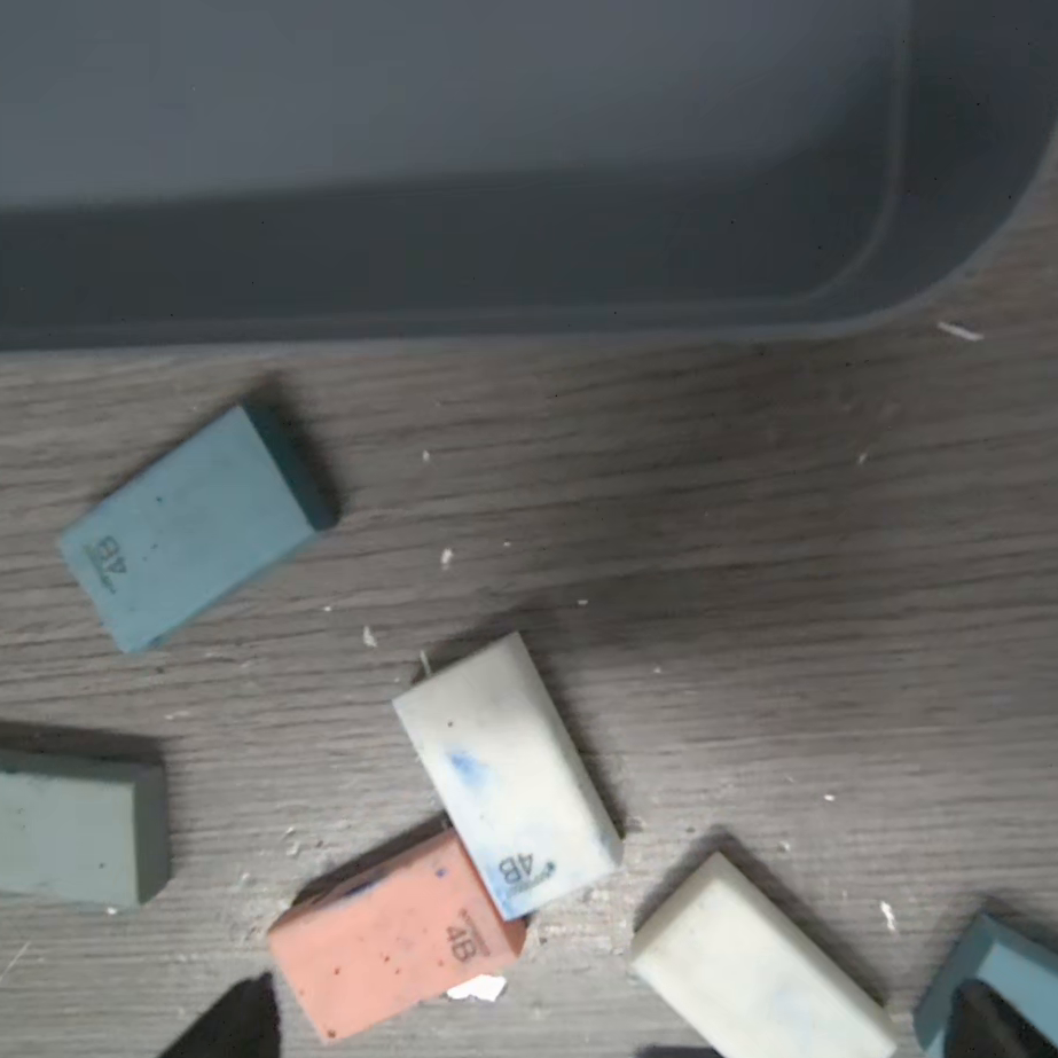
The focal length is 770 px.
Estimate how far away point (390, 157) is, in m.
0.131
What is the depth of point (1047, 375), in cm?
12.7
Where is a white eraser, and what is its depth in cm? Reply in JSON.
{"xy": [727, 959], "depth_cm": 13.9}
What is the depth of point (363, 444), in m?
0.142
